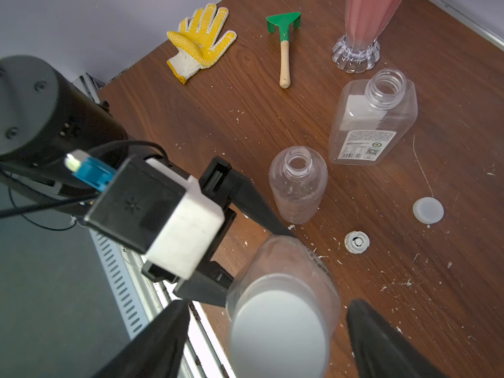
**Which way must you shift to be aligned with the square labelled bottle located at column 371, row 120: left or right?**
With the gripper as reference, the square labelled bottle located at column 371, row 120 sits to the right.

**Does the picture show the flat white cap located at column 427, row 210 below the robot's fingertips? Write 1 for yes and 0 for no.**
0.

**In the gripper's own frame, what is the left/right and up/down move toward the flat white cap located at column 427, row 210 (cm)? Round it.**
The in-plane displacement from the gripper axis to the flat white cap located at column 427, row 210 amounts to 27 centimetres right and 9 centimetres down.

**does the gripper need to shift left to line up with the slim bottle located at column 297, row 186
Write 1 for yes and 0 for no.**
0

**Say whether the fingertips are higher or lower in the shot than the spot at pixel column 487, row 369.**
In the shot, the fingertips appear higher than the spot at pixel column 487, row 369.

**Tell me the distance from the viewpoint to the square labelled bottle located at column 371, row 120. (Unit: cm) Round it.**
The camera sees the square labelled bottle located at column 371, row 120 at a depth of 27 centimetres.

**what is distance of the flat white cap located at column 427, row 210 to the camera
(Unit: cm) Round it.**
The depth of the flat white cap located at column 427, row 210 is 35 centimetres.

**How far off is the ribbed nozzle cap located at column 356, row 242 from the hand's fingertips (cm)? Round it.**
The separation between the fingertips and the ribbed nozzle cap located at column 356, row 242 measures 29 centimetres.

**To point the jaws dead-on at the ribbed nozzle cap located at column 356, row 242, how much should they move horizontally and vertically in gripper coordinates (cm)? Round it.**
The in-plane displacement from the gripper axis to the ribbed nozzle cap located at column 356, row 242 amounts to 15 centimetres right and 13 centimetres down.

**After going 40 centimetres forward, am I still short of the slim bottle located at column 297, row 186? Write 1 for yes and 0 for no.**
0

